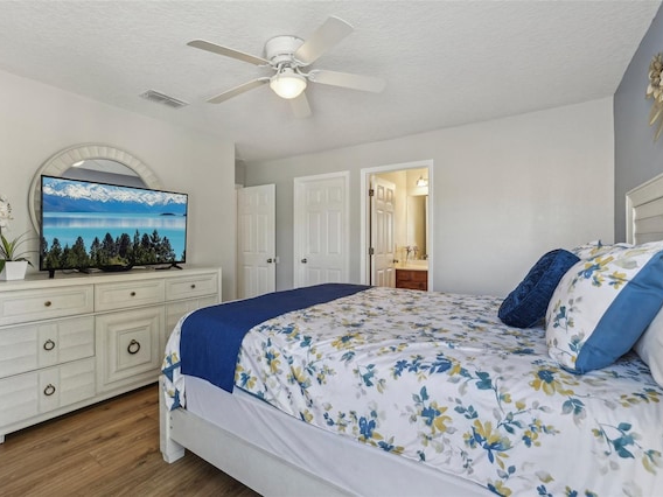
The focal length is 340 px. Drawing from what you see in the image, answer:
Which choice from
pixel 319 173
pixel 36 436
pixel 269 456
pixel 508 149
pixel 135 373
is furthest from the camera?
pixel 319 173

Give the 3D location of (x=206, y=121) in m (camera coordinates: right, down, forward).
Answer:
(-1.30, -1.30, 3.46)

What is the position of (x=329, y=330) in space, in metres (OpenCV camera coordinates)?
(-0.01, 0.37, 1.54)

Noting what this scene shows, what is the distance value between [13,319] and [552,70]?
3.98 meters

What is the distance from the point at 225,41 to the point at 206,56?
24 cm

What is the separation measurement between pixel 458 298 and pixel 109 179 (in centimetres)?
303

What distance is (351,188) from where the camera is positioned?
4.30 m

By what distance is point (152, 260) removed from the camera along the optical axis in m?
3.12

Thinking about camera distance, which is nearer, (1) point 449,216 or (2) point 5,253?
(2) point 5,253

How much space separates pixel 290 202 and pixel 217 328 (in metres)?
3.29

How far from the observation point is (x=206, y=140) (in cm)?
383

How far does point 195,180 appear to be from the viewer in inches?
147

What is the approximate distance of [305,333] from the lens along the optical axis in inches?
59.4

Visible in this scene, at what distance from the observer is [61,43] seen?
2066mm

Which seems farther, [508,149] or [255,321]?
[508,149]

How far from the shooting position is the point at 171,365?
70.8 inches

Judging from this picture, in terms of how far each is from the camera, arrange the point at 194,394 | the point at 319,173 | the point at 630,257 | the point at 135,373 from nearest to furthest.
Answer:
the point at 630,257, the point at 194,394, the point at 135,373, the point at 319,173

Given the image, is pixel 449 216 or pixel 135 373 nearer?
pixel 135 373

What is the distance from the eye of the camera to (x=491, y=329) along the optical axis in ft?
5.07

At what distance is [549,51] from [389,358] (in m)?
2.30

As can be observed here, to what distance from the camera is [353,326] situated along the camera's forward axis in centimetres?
163

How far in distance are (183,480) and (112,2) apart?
2487 millimetres

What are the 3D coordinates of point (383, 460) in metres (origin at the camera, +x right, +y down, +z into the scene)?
(0.18, 0.74, 1.19)
